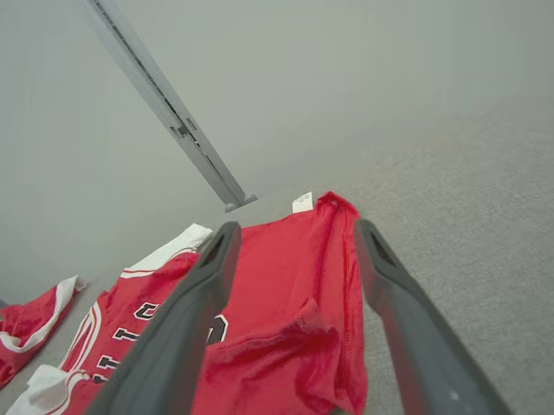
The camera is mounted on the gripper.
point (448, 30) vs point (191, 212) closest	point (448, 30)
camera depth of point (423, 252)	24.0 cm
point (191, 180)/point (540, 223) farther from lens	point (191, 180)
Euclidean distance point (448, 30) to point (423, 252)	63.9 cm
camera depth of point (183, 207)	88.2 cm
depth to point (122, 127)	75.5 cm
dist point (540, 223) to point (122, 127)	84.8 cm
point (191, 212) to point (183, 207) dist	3.0 cm
